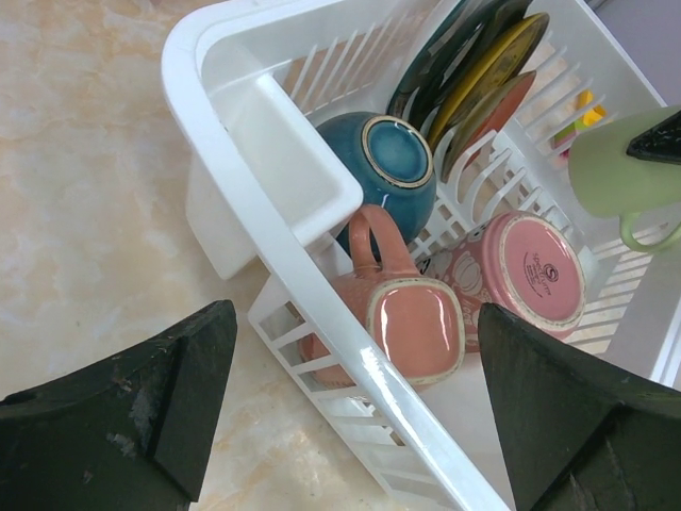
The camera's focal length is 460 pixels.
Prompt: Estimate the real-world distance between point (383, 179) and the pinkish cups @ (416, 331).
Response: 0.137 meters

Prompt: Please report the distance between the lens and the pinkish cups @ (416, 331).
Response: 0.213 meters

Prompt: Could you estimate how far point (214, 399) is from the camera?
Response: 0.129 meters

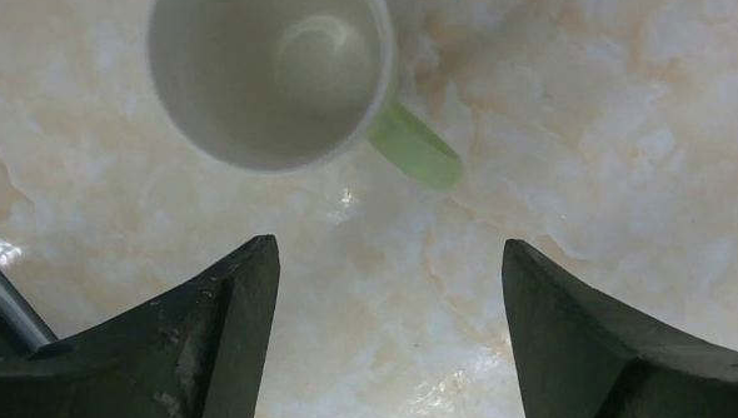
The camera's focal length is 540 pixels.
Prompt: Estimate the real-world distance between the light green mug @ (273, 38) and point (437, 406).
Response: 0.210 meters

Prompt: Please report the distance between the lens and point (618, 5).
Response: 0.246 meters

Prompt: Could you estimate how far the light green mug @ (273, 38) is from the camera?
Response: 0.262 meters

